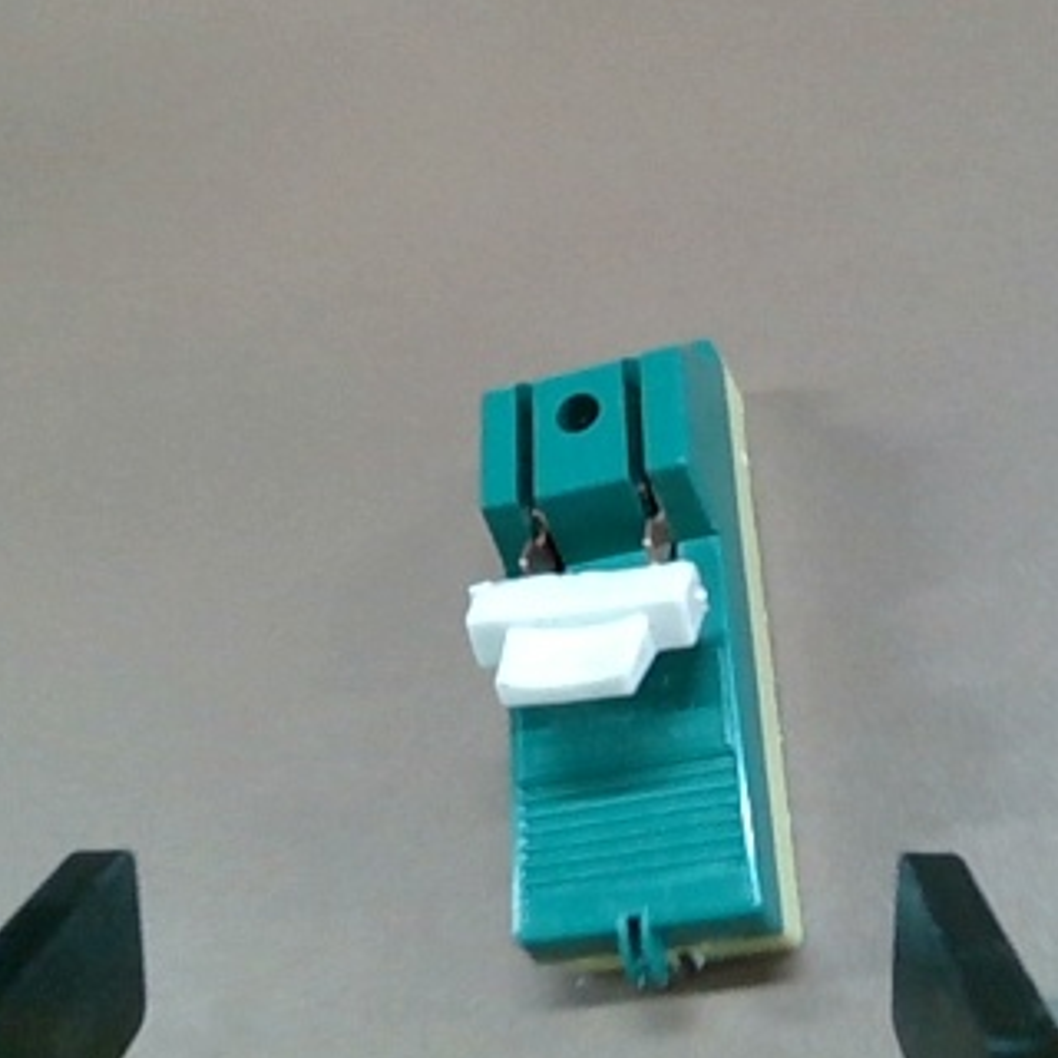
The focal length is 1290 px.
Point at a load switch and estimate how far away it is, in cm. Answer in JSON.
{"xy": [636, 656], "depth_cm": 20.2}
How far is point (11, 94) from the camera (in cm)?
46.5
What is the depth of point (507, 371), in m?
0.314
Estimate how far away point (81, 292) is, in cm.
38.8
